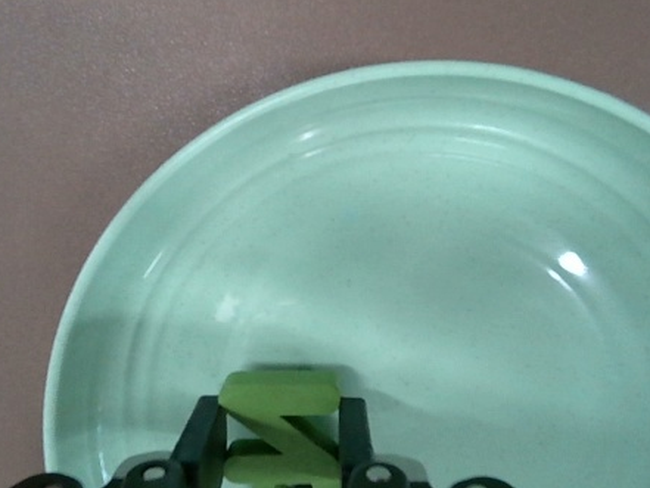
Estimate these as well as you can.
Straight-line distance, the green letter at (277, 425) to the green plate at (459, 140): 0.088 m.
The camera is separated from the green letter at (277, 425) by 0.147 m.
Along the camera's viewing axis, the green plate at (459, 140) is 0.150 m out.
Along the camera's viewing axis, the point at (180, 263) is 0.156 m out.
Checking the point at (490, 210) against the point at (255, 112), the farther from the camera turns out to be the point at (490, 210).
Seen from the camera, the point at (347, 111) lies at a depth of 0.142 m.
The actual distance between the point at (347, 111) and the point at (180, 263) is close to 0.061 m.
From the viewpoint of this photo, the point at (195, 282) is 0.159 m away.
